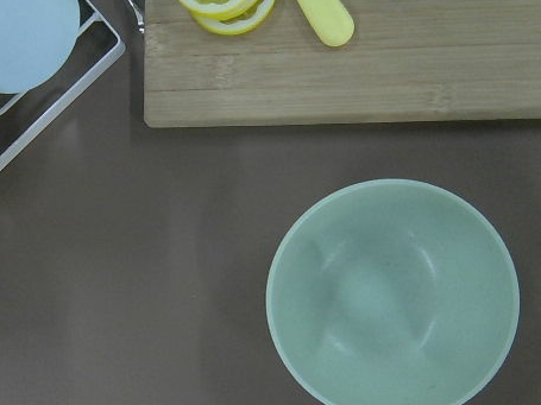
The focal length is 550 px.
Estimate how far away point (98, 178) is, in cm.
39.1
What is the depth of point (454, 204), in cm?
30.8
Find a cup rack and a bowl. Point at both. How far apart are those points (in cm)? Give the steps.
Cup rack: pixel (20, 114), depth ≈ 39.4 cm
Bowl: pixel (394, 286), depth ≈ 36.0 cm
Difference across the image ≈ 28.1 cm
Depth difference = 39.4 - 36.0 = 3.4 cm
Straight-line distance = √(difference across the image² + depth difference²) = √(28.1² + 3.4²) = 28.3 cm
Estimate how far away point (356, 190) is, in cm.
31.2
